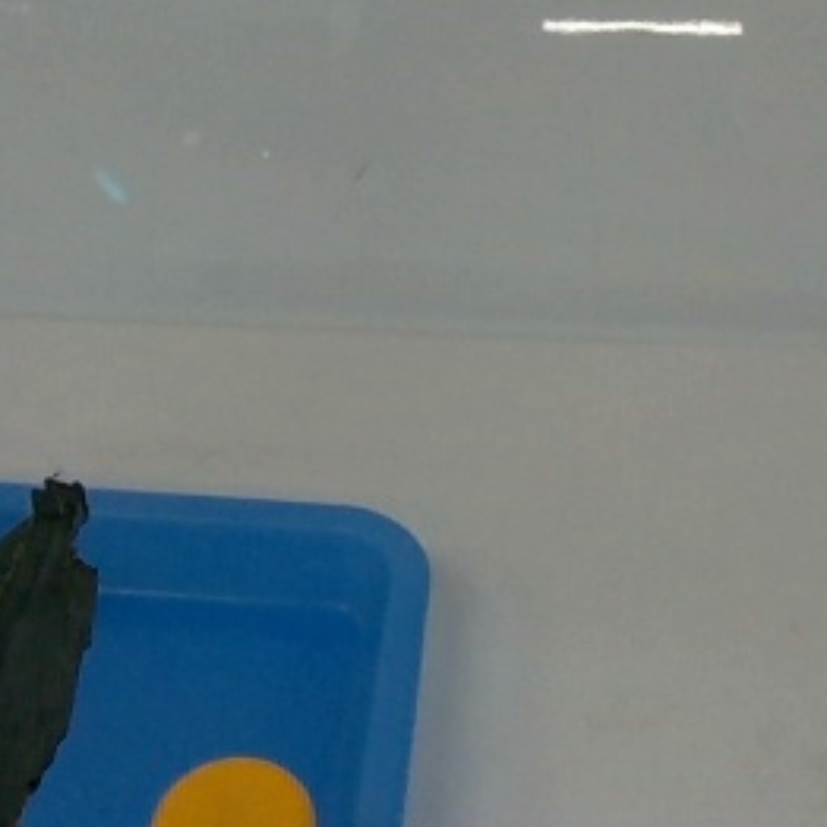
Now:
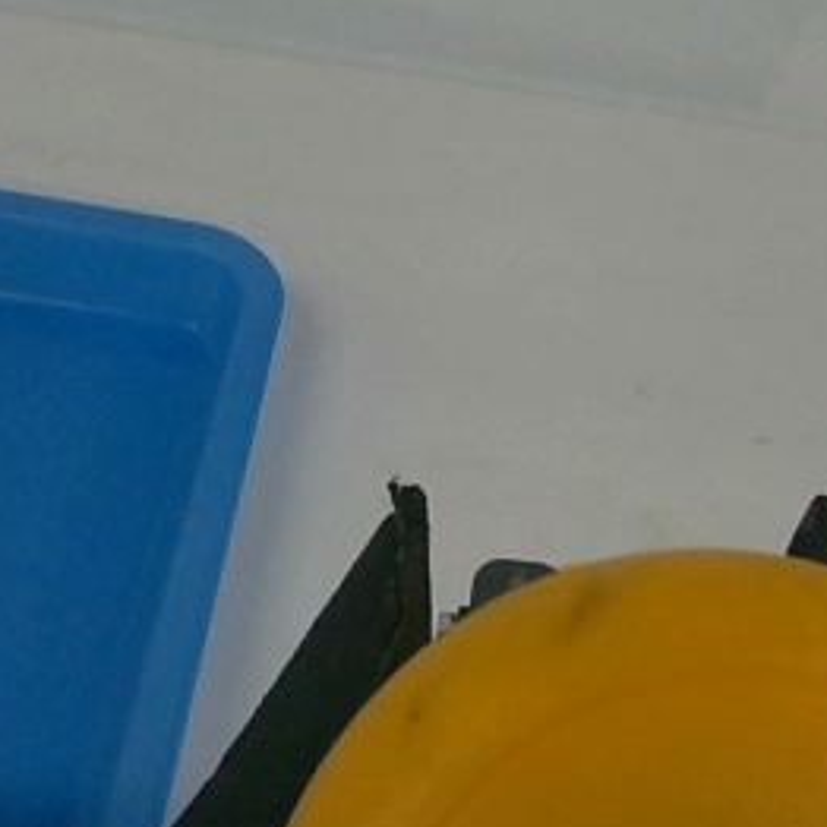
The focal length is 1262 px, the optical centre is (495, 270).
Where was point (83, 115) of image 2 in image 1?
[220, 410]
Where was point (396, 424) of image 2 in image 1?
[552, 690]
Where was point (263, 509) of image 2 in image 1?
[432, 790]
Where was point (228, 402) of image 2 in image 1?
[389, 681]
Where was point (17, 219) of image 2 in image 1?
[170, 519]
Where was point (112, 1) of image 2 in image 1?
[236, 300]
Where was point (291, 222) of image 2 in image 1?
[427, 493]
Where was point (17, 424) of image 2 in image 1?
[184, 724]
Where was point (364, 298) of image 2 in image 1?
[506, 561]
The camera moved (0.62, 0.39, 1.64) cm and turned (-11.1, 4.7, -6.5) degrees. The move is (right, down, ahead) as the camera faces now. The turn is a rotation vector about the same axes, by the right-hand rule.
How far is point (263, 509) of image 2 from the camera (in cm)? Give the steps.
Match in image 1: (432, 790)
Lens distortion: small
Without the rotation = (432, 790) rotated by (11.1, -4.7, 6.5) degrees = (292, 510)
Shift in x = 292 − 263 = 29 px
Pixels from centre = 292 − 495 = -203 px
Depth = (focal length × move right − pixels from centre × move ahead) / shift = (1262 × 0.62 − (-203) × 1.64) / 29 = (782.44 − (-332.92)) / 29 = 1115.36 / 29 = 38.5 cm
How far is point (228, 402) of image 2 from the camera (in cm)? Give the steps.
Match in image 1: (389, 681)
Lens distortion: small
Without the rotation = (389, 681) rotated by (11.1, -4.7, 6.5) degrees = (259, 407)
Shift in x = 259 − 228 = 31 px
Pixels from centre = 259 − 495 = -236 px
Depth = (focal length × move right − pixels from centre × move ahead) / shift = (1262 × 0.62 − (-236) × 1.64) / 31 = (782.44 − (-387.04)) / 31 = 1169.48 / 31 = 37.7 cm
